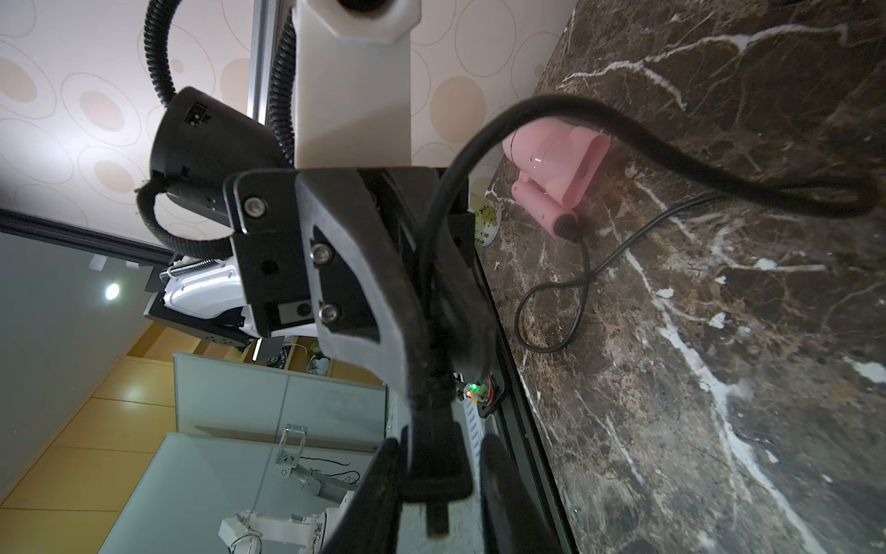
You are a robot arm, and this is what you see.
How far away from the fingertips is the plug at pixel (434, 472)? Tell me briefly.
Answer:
About 0.7 inches.
